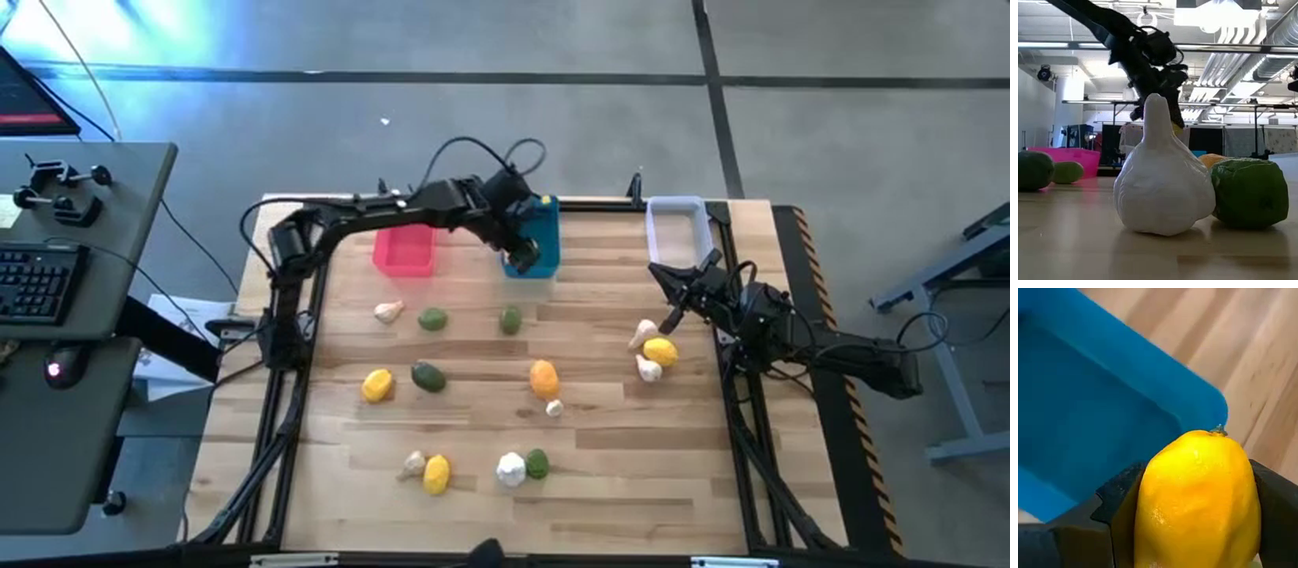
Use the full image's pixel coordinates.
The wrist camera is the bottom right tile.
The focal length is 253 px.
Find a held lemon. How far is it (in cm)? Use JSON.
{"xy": [1198, 502], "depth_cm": 7.3}
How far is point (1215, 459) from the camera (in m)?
0.08
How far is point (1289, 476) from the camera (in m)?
0.25
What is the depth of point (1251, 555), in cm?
7.9
